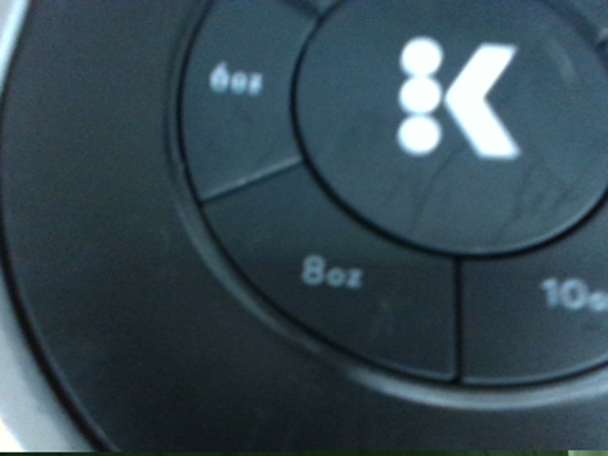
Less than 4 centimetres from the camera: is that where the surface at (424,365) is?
no
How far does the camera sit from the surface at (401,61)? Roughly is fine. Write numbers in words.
seven centimetres
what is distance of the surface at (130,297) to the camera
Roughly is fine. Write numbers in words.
six centimetres
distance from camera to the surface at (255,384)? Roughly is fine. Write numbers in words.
six centimetres
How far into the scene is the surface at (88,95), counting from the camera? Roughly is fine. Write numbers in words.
seven centimetres
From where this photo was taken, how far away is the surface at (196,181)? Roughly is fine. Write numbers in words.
seven centimetres
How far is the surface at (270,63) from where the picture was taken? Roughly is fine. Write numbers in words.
seven centimetres
